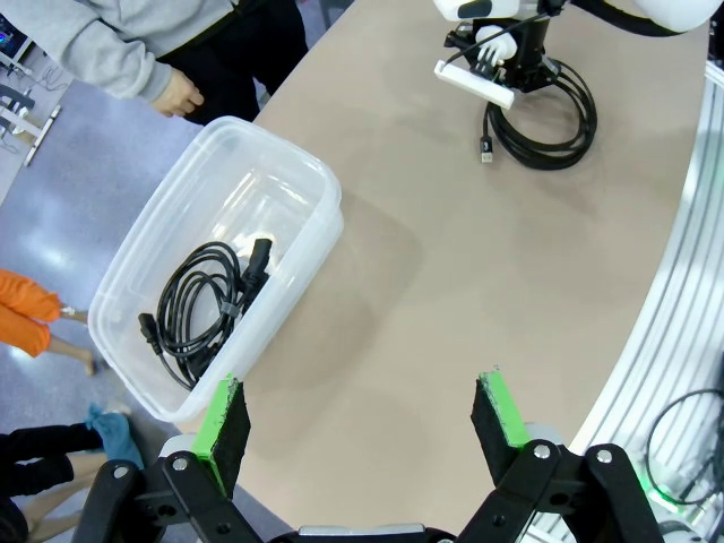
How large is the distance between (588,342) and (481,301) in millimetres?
137

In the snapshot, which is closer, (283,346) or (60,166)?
(283,346)

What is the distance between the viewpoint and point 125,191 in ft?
6.004

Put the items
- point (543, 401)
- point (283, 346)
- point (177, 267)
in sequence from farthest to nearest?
1. point (177, 267)
2. point (283, 346)
3. point (543, 401)

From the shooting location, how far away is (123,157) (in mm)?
1894

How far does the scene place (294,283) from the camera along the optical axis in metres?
0.444

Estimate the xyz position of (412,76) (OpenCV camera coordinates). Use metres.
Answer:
(0.074, -0.294, 0.542)

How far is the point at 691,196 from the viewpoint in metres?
0.539

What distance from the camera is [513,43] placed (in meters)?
0.322

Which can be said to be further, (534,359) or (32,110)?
(32,110)

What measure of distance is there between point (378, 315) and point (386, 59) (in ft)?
1.258

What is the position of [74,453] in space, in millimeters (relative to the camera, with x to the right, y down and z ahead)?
(-1132, 687, 1232)

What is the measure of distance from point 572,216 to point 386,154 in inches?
9.91

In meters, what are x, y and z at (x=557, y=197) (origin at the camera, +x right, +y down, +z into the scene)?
(0.241, -0.100, 0.458)

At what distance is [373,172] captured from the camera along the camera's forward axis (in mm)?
521

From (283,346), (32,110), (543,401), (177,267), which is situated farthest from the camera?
(32,110)

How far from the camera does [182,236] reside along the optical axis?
516 mm

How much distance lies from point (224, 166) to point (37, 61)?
13.914ft

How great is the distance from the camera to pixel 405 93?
53.8 centimetres

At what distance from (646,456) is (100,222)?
232.3 cm

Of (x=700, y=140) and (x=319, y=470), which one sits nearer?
(x=319, y=470)

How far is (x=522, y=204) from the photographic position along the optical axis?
0.467 meters

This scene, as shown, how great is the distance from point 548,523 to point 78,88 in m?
3.410
